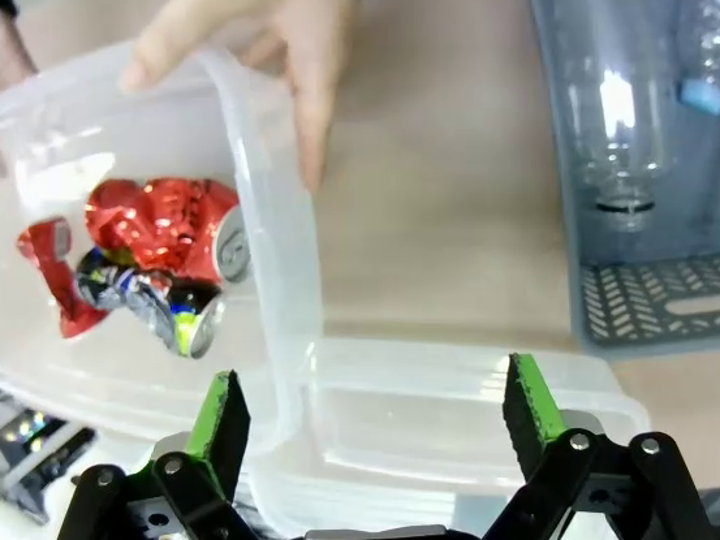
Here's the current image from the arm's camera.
Work out how far the lattice basket at (676, 294) is from the camera's viewpoint.
Answer:
approx. 10.6 in
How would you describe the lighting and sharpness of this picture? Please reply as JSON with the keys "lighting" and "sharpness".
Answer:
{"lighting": "bright, with some glare on shiny surfaces", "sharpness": "somewhat soft"}
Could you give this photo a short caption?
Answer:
Sorting crushed cans and plastic bottles
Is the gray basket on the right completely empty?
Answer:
No, it holds clear bottles.
Camera-to-point at (51, 513) range?
Answer:
approx. 22.8 in
